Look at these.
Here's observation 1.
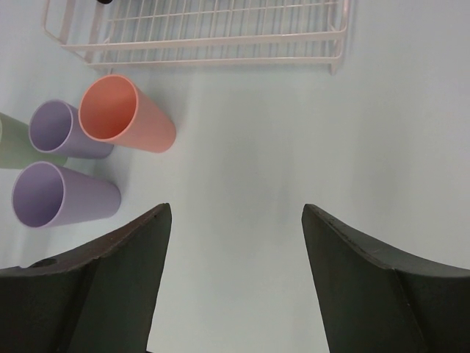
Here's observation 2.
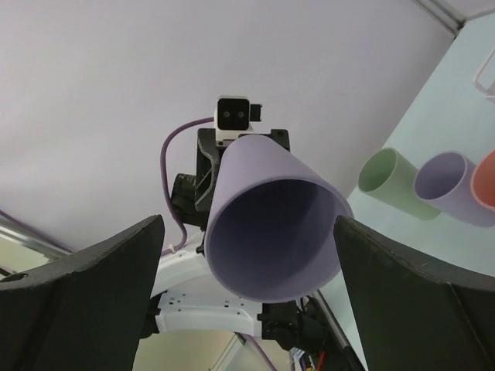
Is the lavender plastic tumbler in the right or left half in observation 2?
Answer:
right
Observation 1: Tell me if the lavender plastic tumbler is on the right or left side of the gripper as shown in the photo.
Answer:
left
